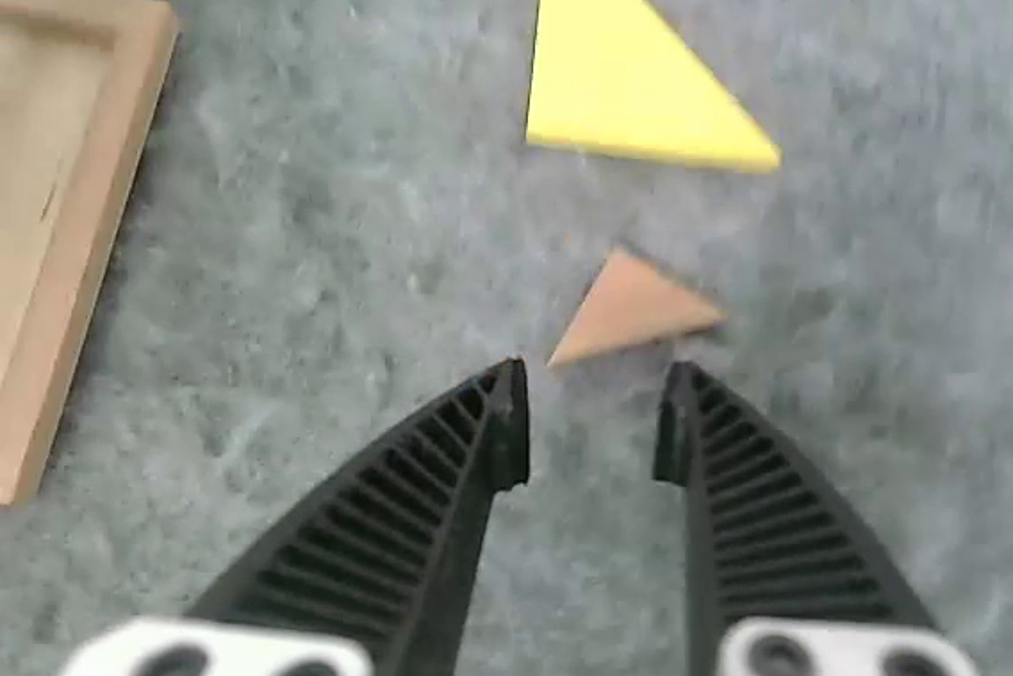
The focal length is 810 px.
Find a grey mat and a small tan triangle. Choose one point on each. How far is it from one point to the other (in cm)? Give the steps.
Grey mat: pixel (981, 9), depth ≈ 24.8 cm
Small tan triangle: pixel (628, 309), depth ≈ 20.7 cm
Difference in the image plane ≈ 14.2 cm
Depth difference = 24.8 − 20.7 = 4.1 cm
Distance = √(difference in the image plane² + depth difference²) = √(14.2² + 4.1²) = 14.8 cm
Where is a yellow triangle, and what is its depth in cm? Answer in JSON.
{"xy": [616, 72], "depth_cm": 22.2}
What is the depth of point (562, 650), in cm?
19.0
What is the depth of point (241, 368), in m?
0.196
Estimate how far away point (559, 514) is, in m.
0.196
